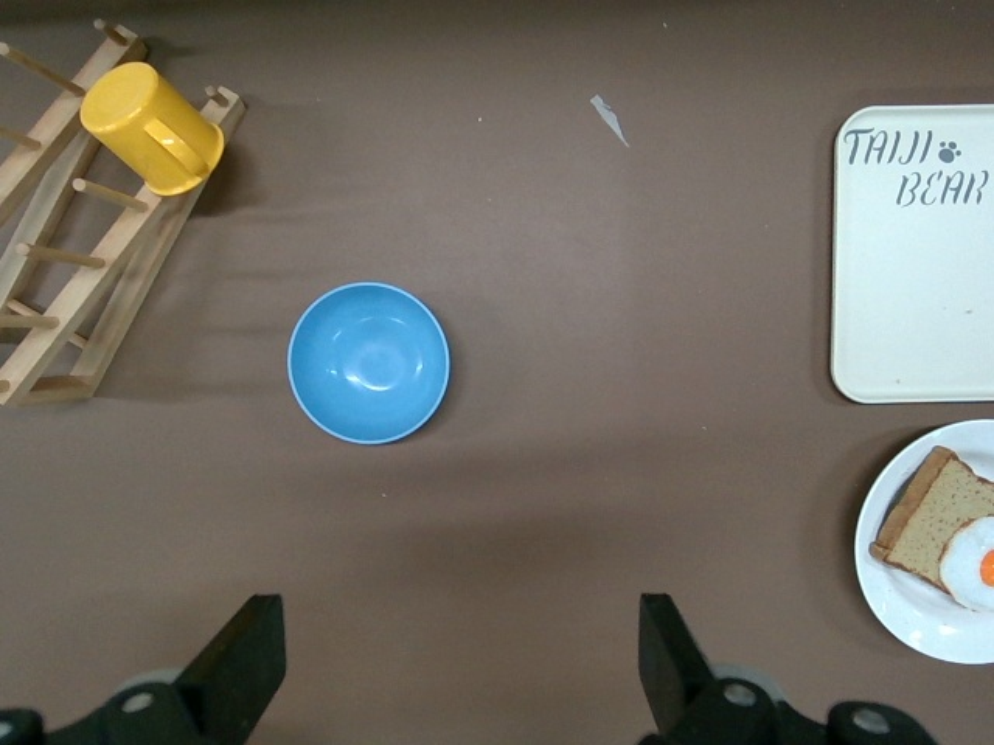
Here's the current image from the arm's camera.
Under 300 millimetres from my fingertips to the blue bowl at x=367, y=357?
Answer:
no
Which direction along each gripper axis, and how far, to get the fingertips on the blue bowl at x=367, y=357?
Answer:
left: 110 millimetres, up: 49 millimetres, forward: 376 millimetres
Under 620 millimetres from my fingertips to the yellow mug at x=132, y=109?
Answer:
yes
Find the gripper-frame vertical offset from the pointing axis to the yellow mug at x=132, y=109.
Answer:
up: 230 millimetres
